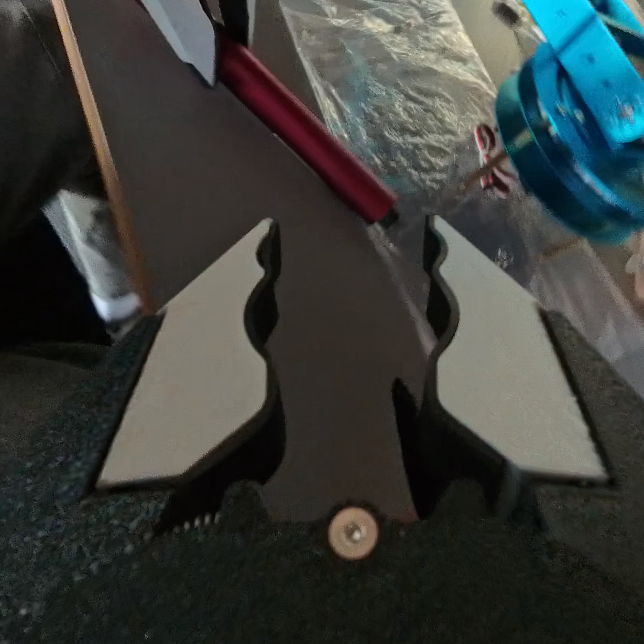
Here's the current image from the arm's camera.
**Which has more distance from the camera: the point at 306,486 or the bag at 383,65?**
the bag at 383,65

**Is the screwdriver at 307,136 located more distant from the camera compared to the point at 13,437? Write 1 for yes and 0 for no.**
0

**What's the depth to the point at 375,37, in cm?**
roughly 26.2cm

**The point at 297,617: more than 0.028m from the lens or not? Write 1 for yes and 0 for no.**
1

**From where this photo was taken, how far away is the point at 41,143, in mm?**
roughly 385mm

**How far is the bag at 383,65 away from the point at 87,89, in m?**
roughly 0.178m

